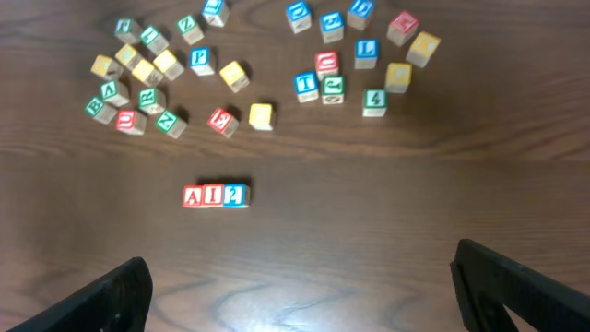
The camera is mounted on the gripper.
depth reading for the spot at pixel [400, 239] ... 40.1 centimeters.
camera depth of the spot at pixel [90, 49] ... 54.6 centimeters.
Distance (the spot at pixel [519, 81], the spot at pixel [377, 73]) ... 19.8 centimeters.
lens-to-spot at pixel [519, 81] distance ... 42.1 centimeters.
